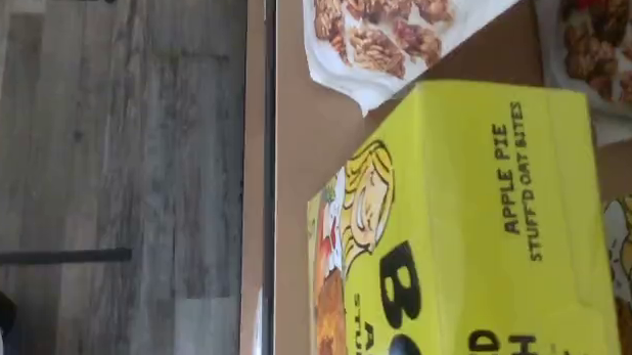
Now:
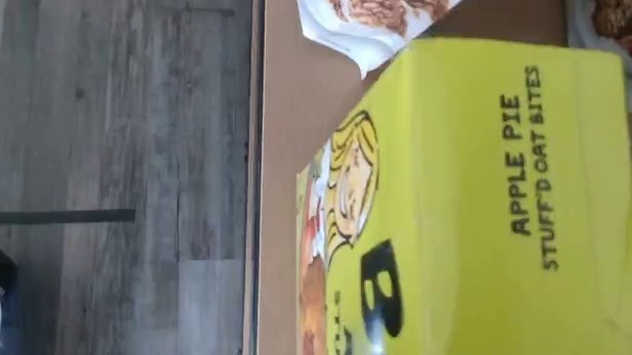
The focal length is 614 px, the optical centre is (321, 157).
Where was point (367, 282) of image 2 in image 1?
[387, 279]
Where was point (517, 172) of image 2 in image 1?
[507, 184]
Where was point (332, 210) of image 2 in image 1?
[349, 226]
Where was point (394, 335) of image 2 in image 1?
[413, 317]
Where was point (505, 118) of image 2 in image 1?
[496, 142]
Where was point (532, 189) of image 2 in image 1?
[519, 198]
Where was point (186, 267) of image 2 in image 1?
[182, 306]
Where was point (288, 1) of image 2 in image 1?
[298, 49]
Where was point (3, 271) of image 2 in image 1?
[3, 311]
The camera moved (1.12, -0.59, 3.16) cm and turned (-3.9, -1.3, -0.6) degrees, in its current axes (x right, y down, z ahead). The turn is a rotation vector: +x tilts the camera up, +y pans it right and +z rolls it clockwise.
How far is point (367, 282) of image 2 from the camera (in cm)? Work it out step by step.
In image 1: (387, 279)
Lens distortion: small
With the camera's turn undone = (387, 279) rotated by (3.9, 1.3, 0.6) degrees = (399, 237)
Shift in y = 237 − 282 = -45 px
Pixels from centre = 237 − 157 = 80 px
Depth = (focal length × move down − pixels from centre × move ahead) ÷ shift = (614 × (-0.59) − 80 × 3.16) ÷ (-45) = (-362.26 − 252.8) ÷ (-45) = -615.06 ÷ (-45) = 13.7 cm
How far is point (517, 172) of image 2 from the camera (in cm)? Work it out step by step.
In image 1: (507, 184)
Lens distortion: small
With the camera's turn undone = (507, 184) rotated by (3.9, 1.3, 0.6) degrees = (522, 144)
Shift in y = 144 − 172 = -28 px
Pixels from centre = 144 − 157 = -13 px
Depth = (focal length × move down − pixels from centre × move ahead) ÷ shift = (614 × (-0.59) − (-13) × 3.16) ÷ (-28) = (-362.26 − (-41.08)) ÷ (-28) = -321.18 ÷ (-28) = 11.5 cm
